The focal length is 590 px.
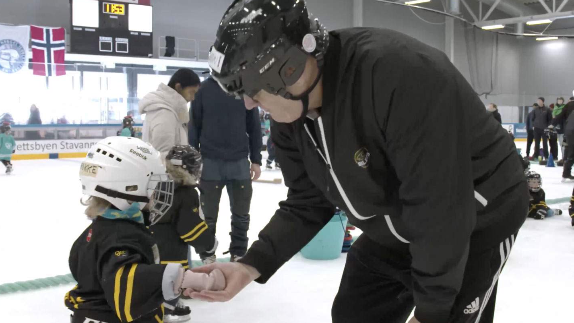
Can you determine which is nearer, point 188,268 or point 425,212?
point 425,212

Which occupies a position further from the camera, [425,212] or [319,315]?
[319,315]

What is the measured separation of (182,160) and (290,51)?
2.13 m

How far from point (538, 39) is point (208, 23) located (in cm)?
1725

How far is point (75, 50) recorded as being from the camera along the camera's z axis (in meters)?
16.3

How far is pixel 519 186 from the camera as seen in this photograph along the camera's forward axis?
1.41 meters

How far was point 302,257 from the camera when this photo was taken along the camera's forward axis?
483 centimetres

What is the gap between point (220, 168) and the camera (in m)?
4.40

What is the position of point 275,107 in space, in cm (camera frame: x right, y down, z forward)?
(-3, -12, 131)

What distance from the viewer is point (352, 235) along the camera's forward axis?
5.84 meters

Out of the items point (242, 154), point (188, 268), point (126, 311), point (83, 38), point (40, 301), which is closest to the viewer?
point (126, 311)

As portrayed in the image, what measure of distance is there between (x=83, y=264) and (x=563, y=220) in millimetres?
6231

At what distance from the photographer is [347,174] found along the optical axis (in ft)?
4.35

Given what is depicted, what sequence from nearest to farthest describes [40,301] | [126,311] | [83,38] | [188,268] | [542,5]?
1. [126,311]
2. [188,268]
3. [40,301]
4. [83,38]
5. [542,5]

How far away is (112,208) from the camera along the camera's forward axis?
1834 millimetres

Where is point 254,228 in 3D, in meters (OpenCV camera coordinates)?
(-0.35, 0.71, 6.15)

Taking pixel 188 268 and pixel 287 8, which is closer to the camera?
pixel 287 8

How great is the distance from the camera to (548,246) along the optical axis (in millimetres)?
5438

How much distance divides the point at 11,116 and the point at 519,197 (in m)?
16.0

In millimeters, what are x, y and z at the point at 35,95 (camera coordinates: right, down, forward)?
(-7000, -1831, 16324)

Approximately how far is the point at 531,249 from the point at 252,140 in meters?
2.72

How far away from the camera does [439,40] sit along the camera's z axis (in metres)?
26.9

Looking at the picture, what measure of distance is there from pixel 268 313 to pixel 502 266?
2233 millimetres
